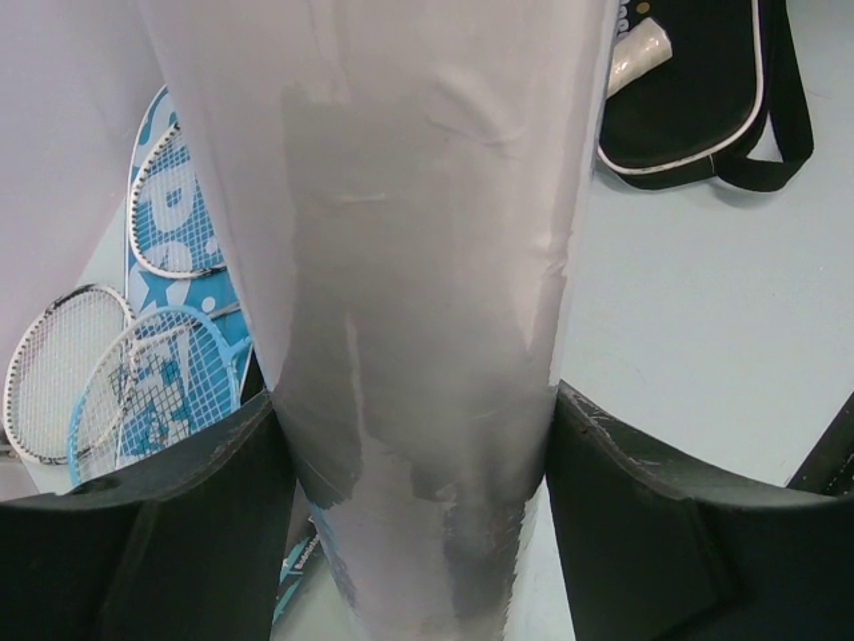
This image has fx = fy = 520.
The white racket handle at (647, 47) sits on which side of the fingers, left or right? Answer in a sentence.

To bring the tool in line with the white racket handle at (647, 47), nudge it right.

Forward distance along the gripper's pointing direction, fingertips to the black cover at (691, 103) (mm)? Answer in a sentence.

In the pointing direction, the distance still to close between the jaws and the black cover at (691, 103) is 240 mm.

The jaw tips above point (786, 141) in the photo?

Nope.

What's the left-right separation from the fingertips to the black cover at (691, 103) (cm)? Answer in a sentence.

The left/right displacement of the black cover at (691, 103) relative to the tool tip is 17.1 cm right.

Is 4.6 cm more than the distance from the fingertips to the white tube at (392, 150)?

Nope.

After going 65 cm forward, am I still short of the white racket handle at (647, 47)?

Nope.

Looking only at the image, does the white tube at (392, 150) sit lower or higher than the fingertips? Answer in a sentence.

The white tube at (392, 150) is higher in the image.

